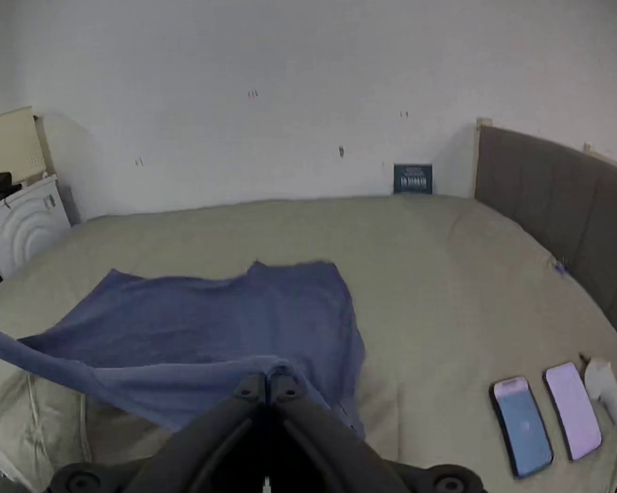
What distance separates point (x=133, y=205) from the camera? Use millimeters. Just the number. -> 1220
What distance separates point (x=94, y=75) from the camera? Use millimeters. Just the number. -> 868
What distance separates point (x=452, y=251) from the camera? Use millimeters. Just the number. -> 616
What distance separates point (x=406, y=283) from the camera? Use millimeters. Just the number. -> 527
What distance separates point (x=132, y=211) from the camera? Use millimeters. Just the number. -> 1241
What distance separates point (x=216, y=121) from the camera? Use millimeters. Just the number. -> 1021
